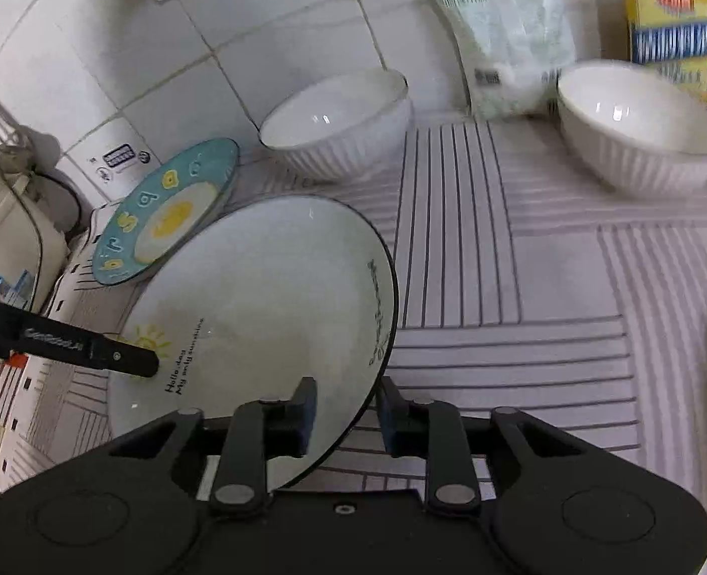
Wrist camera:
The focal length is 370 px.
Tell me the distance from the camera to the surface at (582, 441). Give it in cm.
6.6

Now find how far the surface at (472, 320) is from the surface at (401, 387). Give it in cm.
5.1

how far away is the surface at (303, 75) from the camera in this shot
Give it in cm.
32.0

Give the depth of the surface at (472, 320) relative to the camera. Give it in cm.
18.9

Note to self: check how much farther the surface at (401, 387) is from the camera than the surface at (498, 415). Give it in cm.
9.6

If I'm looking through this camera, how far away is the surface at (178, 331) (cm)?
23.9

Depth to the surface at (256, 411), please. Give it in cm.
8.7

